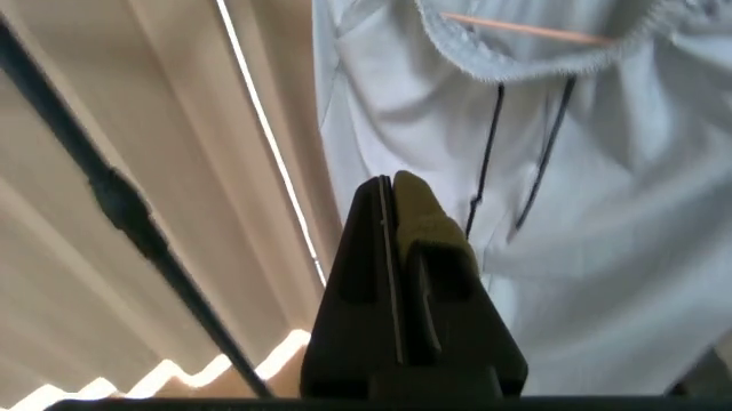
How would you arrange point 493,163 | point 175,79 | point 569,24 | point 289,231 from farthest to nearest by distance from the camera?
point 289,231 → point 175,79 → point 493,163 → point 569,24

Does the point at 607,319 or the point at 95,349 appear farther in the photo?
the point at 95,349

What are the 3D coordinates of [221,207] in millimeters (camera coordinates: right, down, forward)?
(-243, 4, 641)

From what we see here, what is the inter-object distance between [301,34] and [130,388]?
1.04m

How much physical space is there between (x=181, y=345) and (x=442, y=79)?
87.4cm

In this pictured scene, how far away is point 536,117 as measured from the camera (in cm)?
28.9

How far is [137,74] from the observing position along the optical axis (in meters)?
0.46

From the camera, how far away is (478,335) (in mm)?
74

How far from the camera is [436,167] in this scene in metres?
0.41

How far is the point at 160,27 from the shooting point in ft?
1.46

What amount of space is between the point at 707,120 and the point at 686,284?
135mm

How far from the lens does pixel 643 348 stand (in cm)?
33.0

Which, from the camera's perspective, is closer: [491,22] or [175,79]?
[491,22]

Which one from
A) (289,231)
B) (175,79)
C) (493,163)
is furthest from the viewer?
(289,231)

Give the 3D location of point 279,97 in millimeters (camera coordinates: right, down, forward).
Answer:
(-115, -151, 518)

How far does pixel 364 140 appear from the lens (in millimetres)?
440

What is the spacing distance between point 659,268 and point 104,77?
601 mm

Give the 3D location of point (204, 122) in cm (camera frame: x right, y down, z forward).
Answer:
(-23.1, -12.1, 54.2)

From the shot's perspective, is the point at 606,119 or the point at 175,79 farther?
the point at 175,79

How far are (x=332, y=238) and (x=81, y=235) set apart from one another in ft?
1.41

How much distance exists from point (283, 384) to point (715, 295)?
90.5 centimetres

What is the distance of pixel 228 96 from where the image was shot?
1.676 ft

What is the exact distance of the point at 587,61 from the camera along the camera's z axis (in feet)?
0.67
